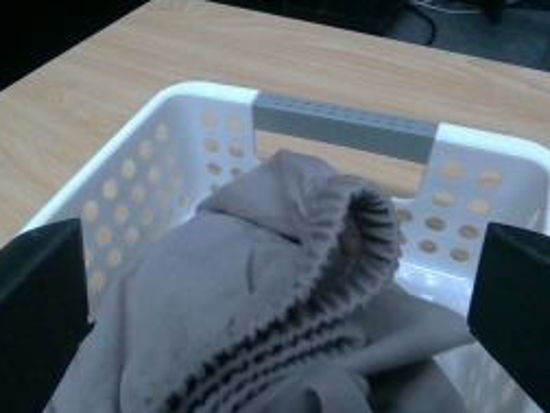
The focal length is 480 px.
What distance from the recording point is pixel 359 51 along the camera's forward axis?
395 millimetres

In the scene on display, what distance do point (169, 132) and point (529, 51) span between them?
156.7 cm

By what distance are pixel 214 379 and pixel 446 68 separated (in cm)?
31.8

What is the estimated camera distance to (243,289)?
173 millimetres

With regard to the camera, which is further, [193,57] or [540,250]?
[193,57]

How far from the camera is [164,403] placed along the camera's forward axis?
0.398ft

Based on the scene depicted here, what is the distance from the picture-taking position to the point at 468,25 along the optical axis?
64.16 inches

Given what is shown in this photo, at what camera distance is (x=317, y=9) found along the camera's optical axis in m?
1.335

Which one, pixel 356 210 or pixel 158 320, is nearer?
pixel 356 210

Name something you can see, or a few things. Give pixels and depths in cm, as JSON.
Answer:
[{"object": "white perforated plastic basket", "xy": [522, 171], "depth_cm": 18.7}]

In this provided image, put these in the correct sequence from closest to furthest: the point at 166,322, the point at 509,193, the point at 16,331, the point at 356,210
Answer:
1. the point at 16,331
2. the point at 356,210
3. the point at 166,322
4. the point at 509,193

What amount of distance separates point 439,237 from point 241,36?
0.924 ft

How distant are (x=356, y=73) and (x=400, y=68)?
3.3 centimetres

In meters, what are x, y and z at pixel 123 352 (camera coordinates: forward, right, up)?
(0.175, -0.058, -0.056)

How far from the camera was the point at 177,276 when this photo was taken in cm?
18.5

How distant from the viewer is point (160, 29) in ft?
1.456

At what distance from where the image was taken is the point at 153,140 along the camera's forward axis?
222 mm

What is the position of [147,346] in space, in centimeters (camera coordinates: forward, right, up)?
(16.7, -4.6, -5.1)
